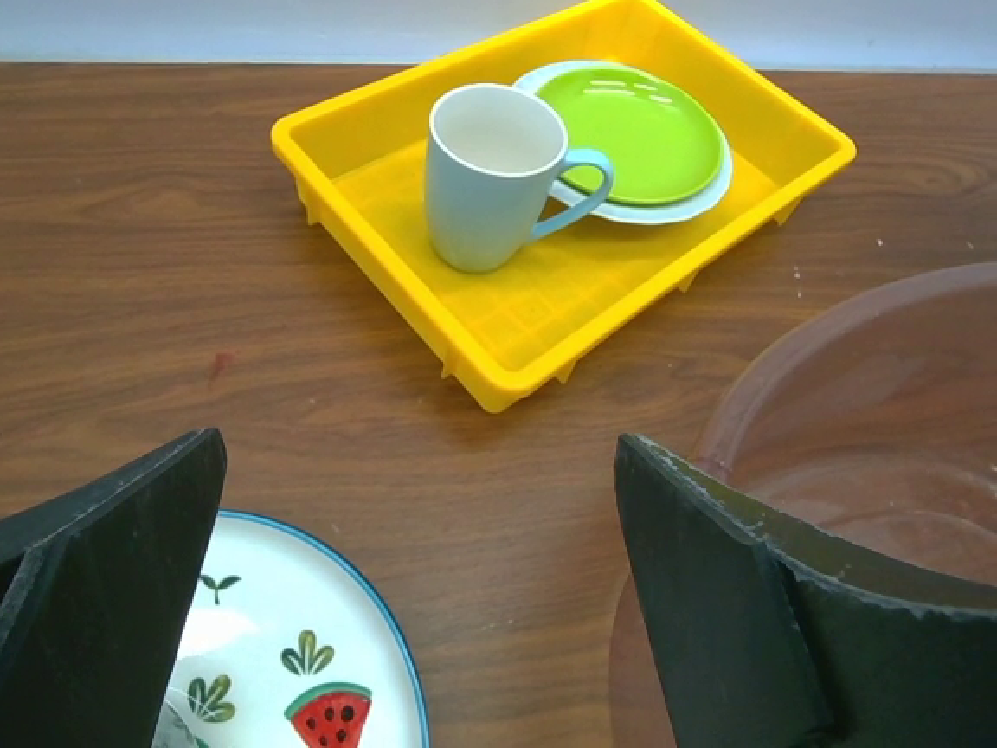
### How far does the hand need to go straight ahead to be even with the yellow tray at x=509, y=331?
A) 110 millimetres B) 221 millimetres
B

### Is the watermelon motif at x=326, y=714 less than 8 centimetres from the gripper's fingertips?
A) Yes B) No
B

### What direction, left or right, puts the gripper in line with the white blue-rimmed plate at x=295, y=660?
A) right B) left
B

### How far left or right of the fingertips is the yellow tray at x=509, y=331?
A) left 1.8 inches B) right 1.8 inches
B

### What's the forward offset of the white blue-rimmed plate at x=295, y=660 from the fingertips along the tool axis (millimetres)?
9 millimetres

